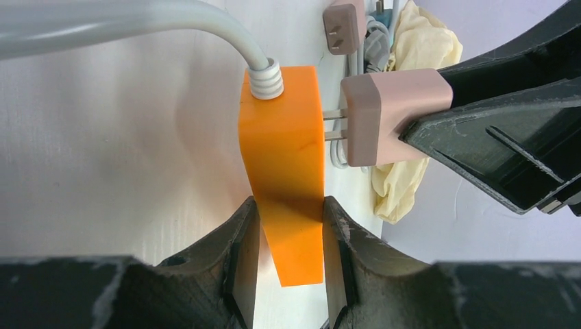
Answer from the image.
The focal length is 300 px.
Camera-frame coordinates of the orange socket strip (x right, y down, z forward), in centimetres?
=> (-0.5, -1.1, 10.3)
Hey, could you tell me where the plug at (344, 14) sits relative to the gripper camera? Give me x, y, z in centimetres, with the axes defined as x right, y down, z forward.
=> (4.3, -13.4, 26.0)
